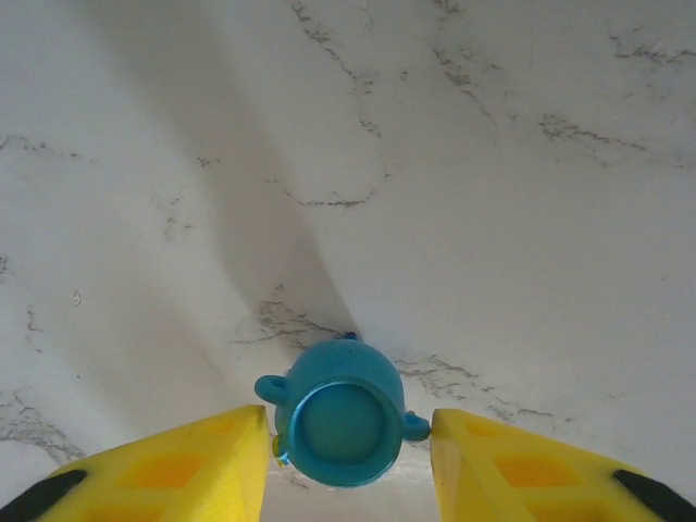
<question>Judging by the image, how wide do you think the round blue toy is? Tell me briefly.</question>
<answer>A grasp on the round blue toy requires a jaw opening of about 29mm.</answer>
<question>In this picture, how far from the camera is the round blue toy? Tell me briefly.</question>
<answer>The round blue toy appears at a camera distance of 84mm.</answer>
